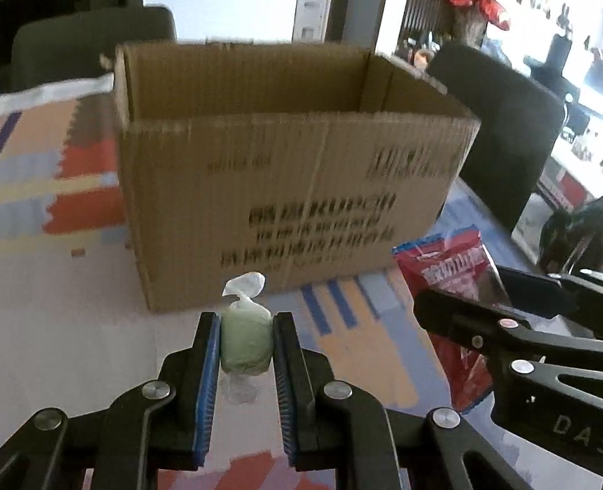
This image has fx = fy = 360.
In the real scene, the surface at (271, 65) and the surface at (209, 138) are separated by 16 cm, point to point.
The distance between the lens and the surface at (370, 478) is 5 cm.
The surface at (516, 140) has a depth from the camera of 64 cm.
